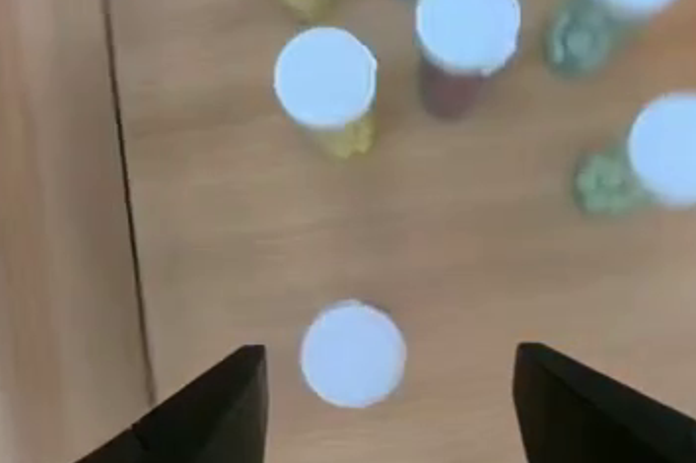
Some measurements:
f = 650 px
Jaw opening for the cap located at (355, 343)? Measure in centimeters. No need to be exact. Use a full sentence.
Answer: Measured across, the cap located at (355, 343) comes to 3 centimeters.
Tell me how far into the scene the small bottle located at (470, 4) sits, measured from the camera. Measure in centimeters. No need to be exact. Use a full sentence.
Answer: From the lens, the small bottle located at (470, 4) is about 16 centimeters away.
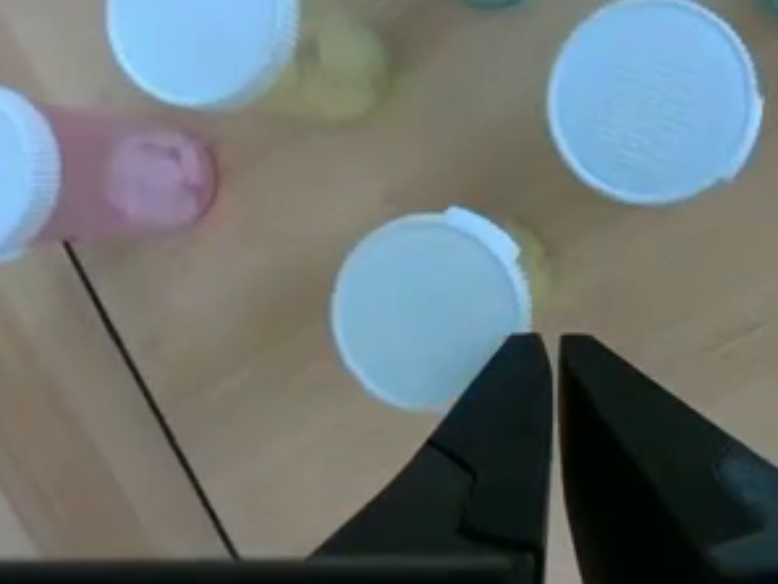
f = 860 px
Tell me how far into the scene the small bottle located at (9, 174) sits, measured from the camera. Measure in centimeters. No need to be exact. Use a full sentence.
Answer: From the lens, the small bottle located at (9, 174) is about 13 centimeters away.
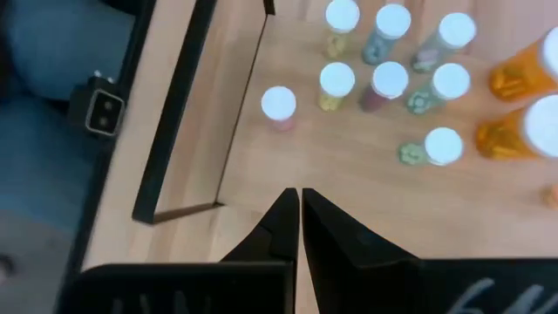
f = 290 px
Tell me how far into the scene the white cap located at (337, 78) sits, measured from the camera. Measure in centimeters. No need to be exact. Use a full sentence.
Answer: From the lens, the white cap located at (337, 78) is about 22 centimeters away.
